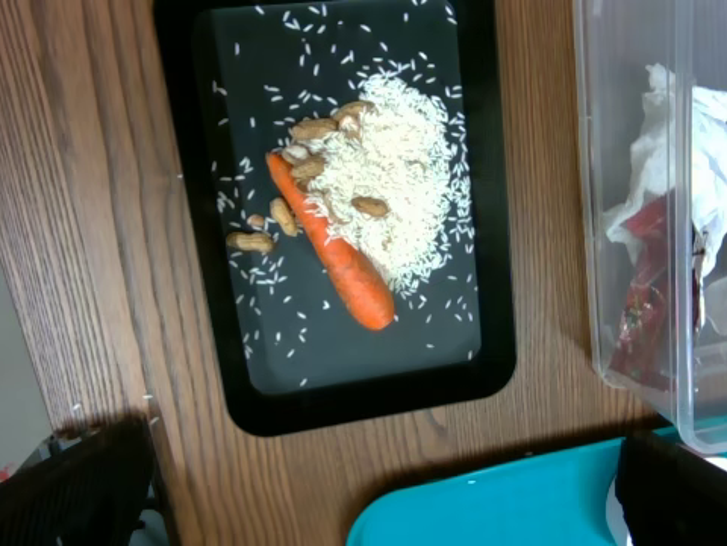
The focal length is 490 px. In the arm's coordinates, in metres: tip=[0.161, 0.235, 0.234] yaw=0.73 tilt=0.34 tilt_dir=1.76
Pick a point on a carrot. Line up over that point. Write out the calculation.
Carrot: at (362, 290)
Where the gripper would land: (320, 267)
Offset right in the picture ~ 0.025 m
Offset up in the picture ~ -0.012 m
Picture right, in the arm's axes = (cos(yaw), sin(yaw)) = (cos(0.73), sin(0.73)) = (0.745, 0.667)
Picture up, in the arm's axes = (-sin(yaw), cos(yaw)) = (-0.667, 0.745)
Move = offset right * picture right + offset up * picture up = 0.025 * (0.745, 0.667) + (-0.012) * (-0.667, 0.745) = (0.027, 0.008) m
New position = tip + move = (0.161, 0.235) + (0.027, 0.008) = (0.188, 0.243) m
Distance to move = sqrt(0.027**2 + 0.008**2) = 0.028 m
Lined up already (within 0.02 m)? 0.028 >= 0.02, so no
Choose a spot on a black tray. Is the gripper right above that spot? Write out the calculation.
Black tray: at (359, 373)
Where the gripper would land: (320, 267)
Offset right in the picture ~ 0.027 m
Offset up in the picture ~ -0.076 m
Picture right, in the arm's axes = (cos(yaw), sin(yaw)) = (cos(0.73), sin(0.73)) = (0.745, 0.667)
Picture up, in the arm's axes = (-sin(yaw), cos(yaw)) = (-0.667, 0.745)
Move = offset right * picture right + offset up * picture up = 0.027 * (0.745, 0.667) + (-0.076) * (-0.667, 0.745) = (0.071, -0.039) m
New position = tip + move = (0.161, 0.235) + (0.071, -0.039) = (0.232, 0.196) m
Distance to move = sqrt(0.071**2 + (-0.039)**2) = 0.081 m
Lined up (within 0.02 m)? 0.081 >= 0.02, so no
